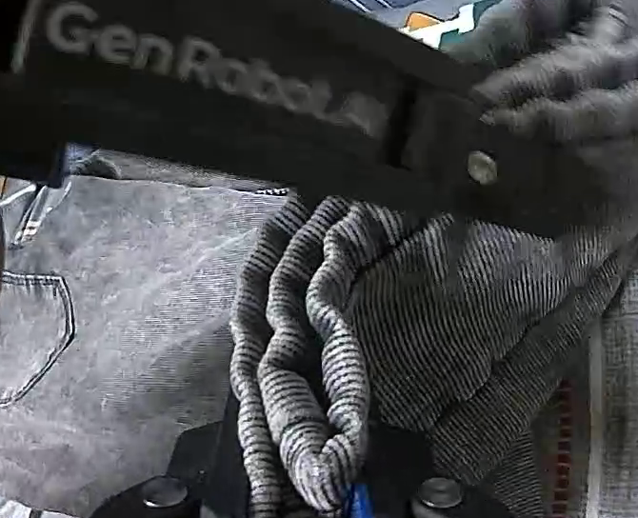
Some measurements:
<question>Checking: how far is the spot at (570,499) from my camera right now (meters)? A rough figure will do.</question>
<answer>0.15 m</answer>
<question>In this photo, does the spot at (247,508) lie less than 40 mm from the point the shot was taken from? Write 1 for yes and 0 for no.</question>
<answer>0</answer>
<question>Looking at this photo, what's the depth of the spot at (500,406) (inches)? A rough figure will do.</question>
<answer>6 in</answer>
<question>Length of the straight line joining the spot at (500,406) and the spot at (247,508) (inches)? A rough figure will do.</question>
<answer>3 in</answer>
